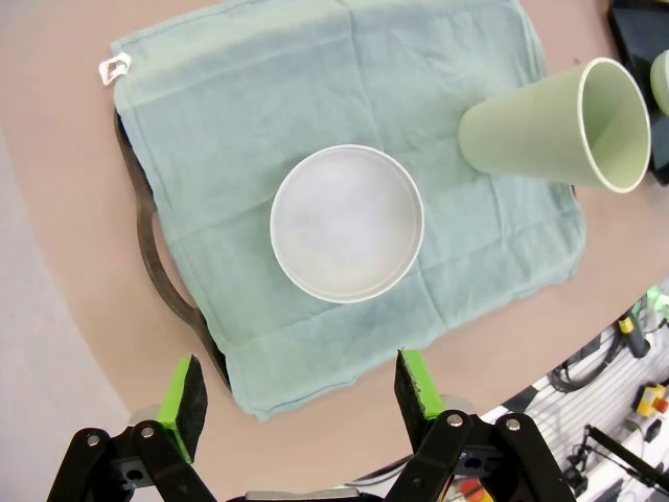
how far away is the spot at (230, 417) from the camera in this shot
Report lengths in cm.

~33.9 centimeters

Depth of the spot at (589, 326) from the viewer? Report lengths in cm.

~42.0 centimeters

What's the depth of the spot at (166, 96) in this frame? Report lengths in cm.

~25.7 centimeters

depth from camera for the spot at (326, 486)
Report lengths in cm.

~37.9 centimeters

